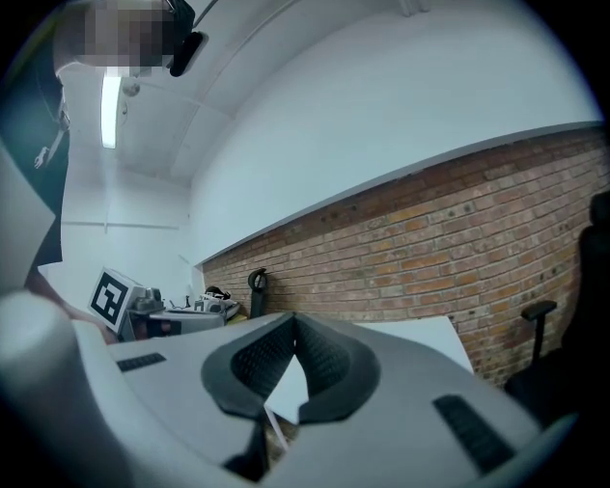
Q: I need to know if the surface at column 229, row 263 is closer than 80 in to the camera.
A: yep
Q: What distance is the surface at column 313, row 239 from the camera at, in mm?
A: 886 mm
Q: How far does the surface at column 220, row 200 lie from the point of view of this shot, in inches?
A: 52.7 in
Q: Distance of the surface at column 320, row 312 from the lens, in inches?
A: 33.3 in
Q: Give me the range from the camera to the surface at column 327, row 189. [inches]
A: 26.7 in
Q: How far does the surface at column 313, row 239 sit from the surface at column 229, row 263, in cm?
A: 109.8 cm
